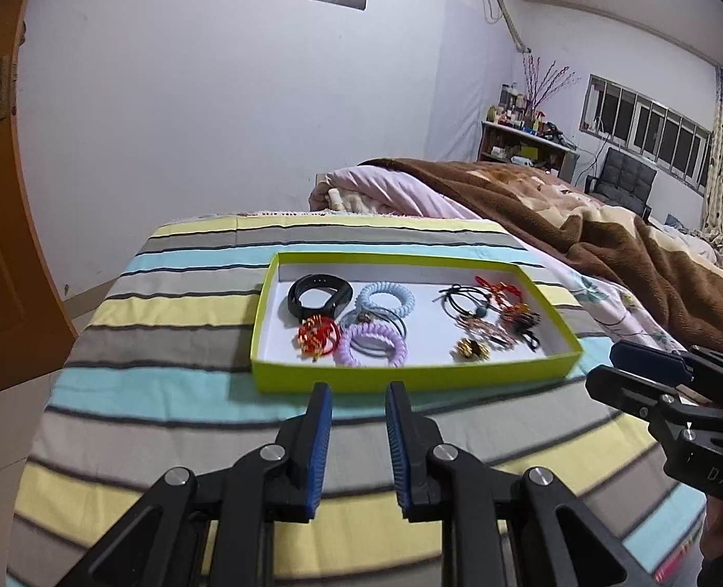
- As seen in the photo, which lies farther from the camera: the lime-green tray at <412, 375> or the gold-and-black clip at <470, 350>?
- The gold-and-black clip
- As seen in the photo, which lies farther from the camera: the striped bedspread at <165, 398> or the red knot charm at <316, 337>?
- The red knot charm
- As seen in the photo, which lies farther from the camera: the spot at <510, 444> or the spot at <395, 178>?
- The spot at <395, 178>
